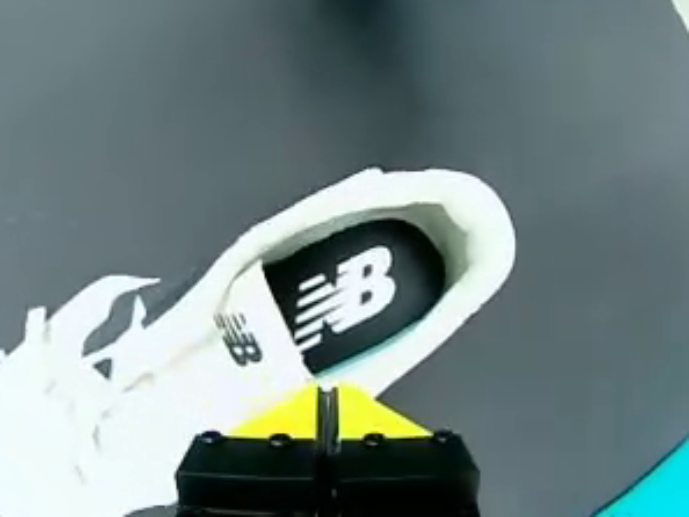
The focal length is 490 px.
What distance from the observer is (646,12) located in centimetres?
31.4

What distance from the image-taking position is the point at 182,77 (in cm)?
24.9

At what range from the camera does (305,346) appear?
215 millimetres

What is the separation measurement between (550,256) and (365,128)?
0.14 metres

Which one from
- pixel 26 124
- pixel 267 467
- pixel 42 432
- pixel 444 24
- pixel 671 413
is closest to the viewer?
pixel 267 467

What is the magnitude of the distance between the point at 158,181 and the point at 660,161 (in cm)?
34.3

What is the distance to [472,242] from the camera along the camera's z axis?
161 mm

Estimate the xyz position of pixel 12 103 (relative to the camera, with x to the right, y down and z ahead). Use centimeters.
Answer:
(-19.8, -8.7, 23.0)

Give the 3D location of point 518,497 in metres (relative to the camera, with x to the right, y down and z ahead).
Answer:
(0.113, 0.158, 0.277)

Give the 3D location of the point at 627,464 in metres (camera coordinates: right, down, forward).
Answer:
(0.207, 0.157, 0.294)

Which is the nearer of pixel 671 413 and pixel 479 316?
pixel 479 316

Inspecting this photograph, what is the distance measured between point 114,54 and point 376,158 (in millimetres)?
165

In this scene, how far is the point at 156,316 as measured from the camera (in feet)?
0.56

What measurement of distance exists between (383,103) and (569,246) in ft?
0.48

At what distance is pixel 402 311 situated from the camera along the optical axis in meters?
0.22

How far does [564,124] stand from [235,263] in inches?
9.39

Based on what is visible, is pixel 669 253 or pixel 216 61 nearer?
pixel 216 61

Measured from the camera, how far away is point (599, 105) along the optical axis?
11.70 inches

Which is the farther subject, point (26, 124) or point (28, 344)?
point (26, 124)

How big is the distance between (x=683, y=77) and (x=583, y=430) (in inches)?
11.54

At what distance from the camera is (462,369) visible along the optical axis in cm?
27.2

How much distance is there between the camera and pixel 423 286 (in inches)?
8.66

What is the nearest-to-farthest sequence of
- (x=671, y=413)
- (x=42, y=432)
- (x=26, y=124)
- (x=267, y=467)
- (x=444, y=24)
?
(x=267, y=467) < (x=42, y=432) < (x=26, y=124) < (x=444, y=24) < (x=671, y=413)
